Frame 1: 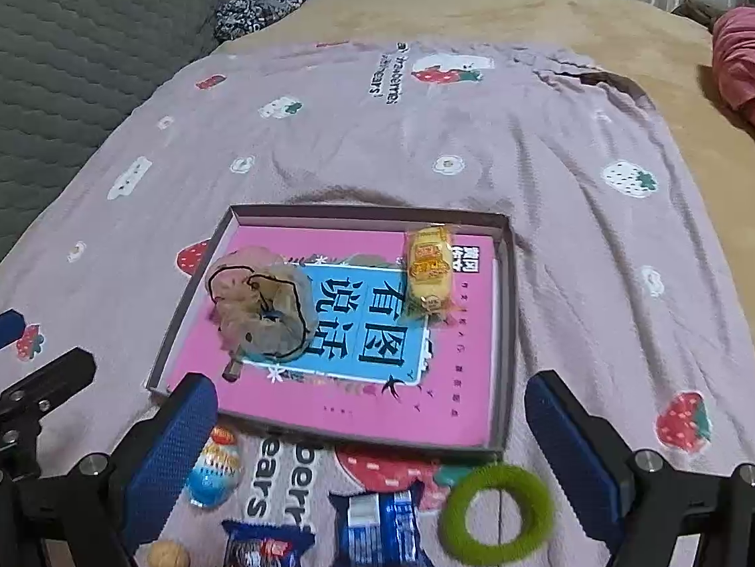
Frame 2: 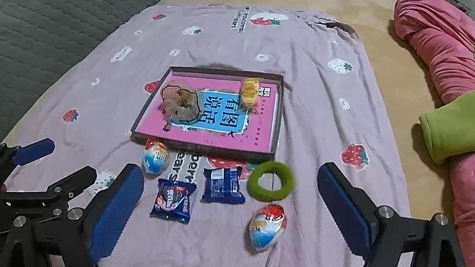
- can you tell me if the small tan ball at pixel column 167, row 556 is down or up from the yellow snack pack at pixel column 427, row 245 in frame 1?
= down
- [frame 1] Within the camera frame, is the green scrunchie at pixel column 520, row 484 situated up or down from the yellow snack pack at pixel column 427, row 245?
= down
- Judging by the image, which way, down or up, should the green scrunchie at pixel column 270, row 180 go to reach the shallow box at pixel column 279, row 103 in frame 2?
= up
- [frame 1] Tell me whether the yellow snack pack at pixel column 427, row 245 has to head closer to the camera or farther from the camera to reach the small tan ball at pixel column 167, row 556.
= closer
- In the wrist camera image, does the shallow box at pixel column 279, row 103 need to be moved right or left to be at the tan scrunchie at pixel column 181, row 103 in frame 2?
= left
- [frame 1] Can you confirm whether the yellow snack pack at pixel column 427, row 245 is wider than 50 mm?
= No
